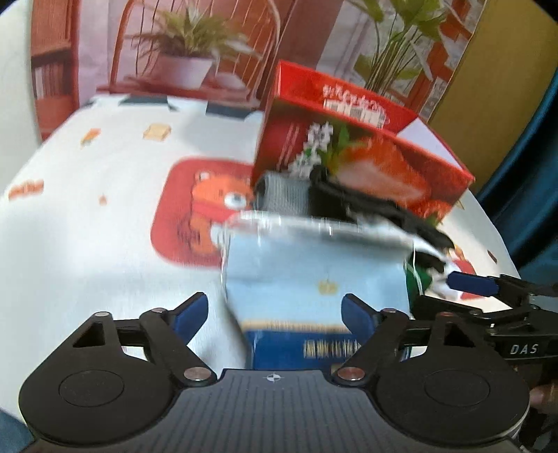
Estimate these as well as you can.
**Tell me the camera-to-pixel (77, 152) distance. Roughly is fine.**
0.29 m, roughly.

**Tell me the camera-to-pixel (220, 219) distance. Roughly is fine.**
0.29 m, roughly.

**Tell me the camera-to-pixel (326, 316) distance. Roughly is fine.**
0.20 m, roughly.

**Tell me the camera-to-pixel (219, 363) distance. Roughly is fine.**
0.19 m, roughly.

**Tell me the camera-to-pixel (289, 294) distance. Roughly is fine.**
0.20 m, roughly.

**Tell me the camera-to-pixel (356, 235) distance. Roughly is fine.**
0.22 m, roughly.

